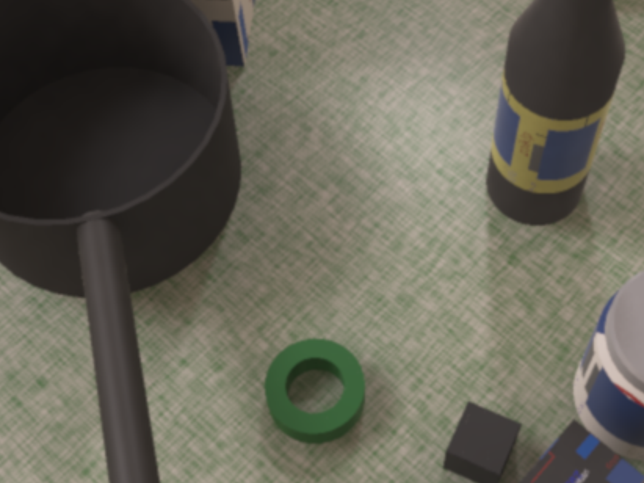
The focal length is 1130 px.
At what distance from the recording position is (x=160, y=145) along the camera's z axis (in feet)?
2.334

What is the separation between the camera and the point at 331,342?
629mm

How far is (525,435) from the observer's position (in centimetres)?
61.8

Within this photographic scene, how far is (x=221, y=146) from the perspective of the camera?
0.628m

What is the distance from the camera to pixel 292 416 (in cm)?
61.0

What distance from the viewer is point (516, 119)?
0.595 metres

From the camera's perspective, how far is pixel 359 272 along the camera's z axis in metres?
0.669

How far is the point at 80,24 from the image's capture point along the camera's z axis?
701mm

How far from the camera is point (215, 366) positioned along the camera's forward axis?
0.646 m
